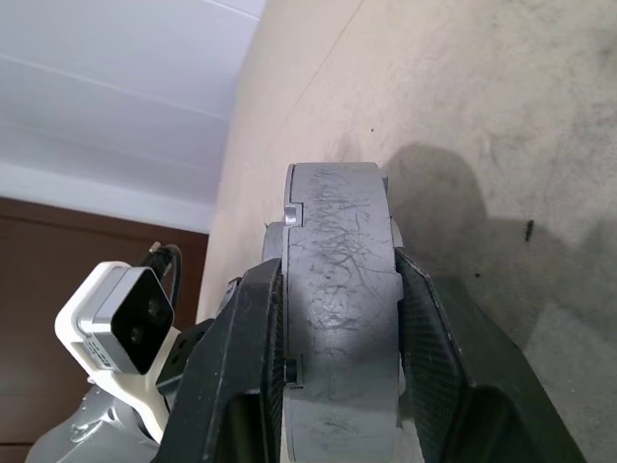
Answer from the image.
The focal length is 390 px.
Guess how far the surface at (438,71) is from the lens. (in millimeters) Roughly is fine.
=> 145 millimetres
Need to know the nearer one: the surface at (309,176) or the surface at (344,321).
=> the surface at (344,321)
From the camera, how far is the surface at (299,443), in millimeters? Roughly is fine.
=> 89 millimetres
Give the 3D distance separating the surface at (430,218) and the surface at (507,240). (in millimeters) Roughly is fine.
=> 33 millimetres
